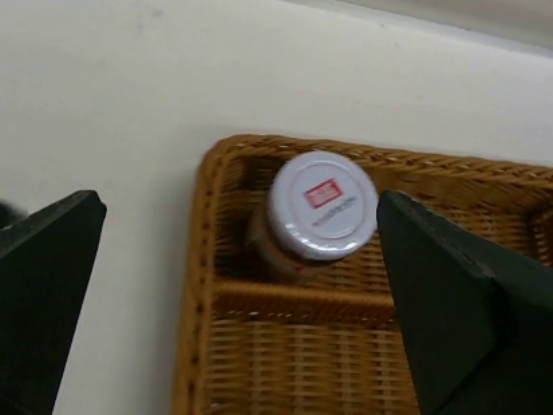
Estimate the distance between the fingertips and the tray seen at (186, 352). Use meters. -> 0.165
